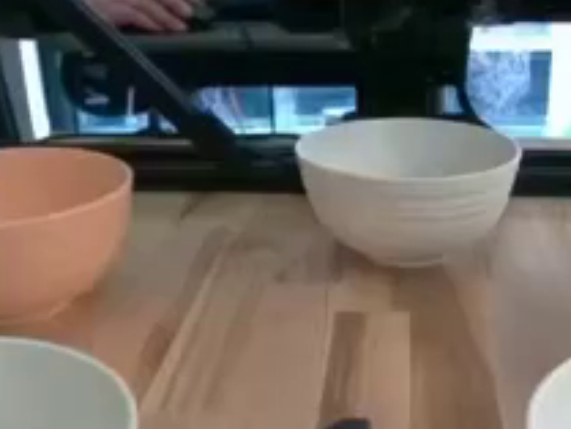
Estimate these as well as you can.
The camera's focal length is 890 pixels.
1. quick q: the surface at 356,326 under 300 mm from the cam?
no
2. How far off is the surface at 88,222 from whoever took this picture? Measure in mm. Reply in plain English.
Its depth is about 509 mm.
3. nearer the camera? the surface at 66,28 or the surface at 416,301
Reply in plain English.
the surface at 416,301
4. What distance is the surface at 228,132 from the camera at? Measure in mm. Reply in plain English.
Somewhere near 758 mm.
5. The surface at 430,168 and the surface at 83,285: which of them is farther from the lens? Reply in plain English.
Looks like the surface at 430,168.
